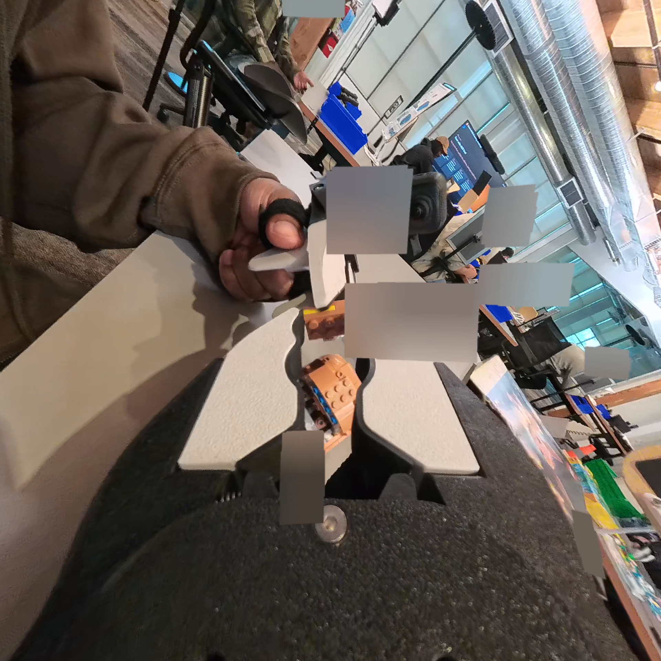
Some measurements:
* **depth at the tan studded build at (330, 397):** 194 millimetres
* **more distant of the spot at pixel (598, 505) / the spot at pixel (490, 67):** the spot at pixel (490, 67)
* **the spot at pixel (213, 339) depth estimate:** 219 millimetres
* **viewer distance to the spot at pixel (39, 244):** 888 millimetres
* **which nearer the spot at pixel (20, 111) or the spot at pixel (179, 114):** the spot at pixel (20, 111)
